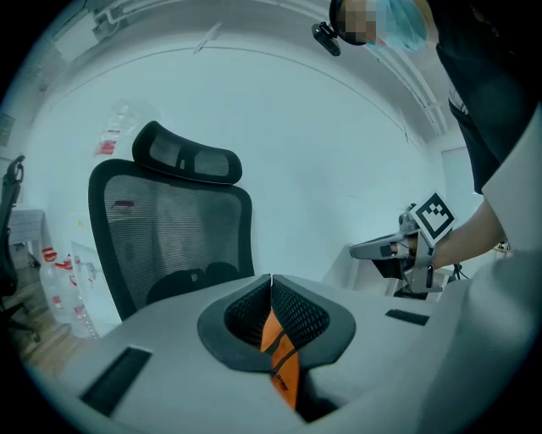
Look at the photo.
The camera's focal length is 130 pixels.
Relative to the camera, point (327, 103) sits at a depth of 0.74m.
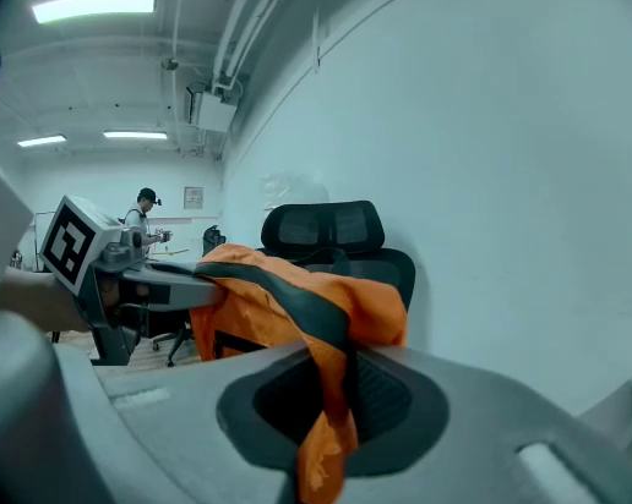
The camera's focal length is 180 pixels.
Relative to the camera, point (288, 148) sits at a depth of 1.21m.
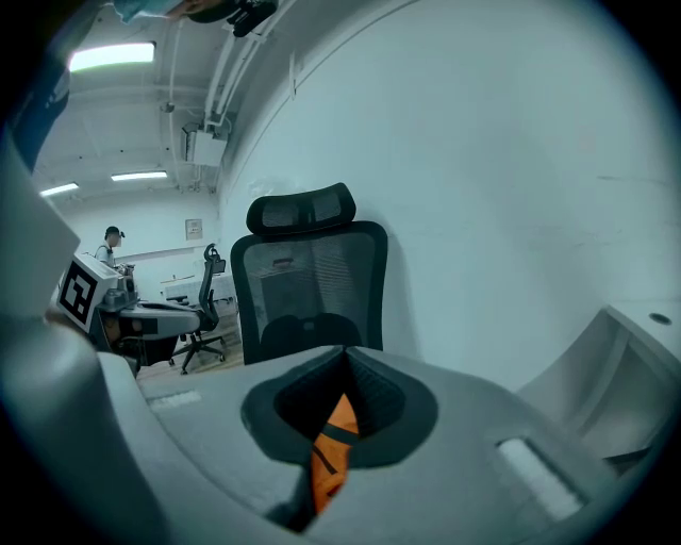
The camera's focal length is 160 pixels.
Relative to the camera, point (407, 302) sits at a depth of 0.52m.
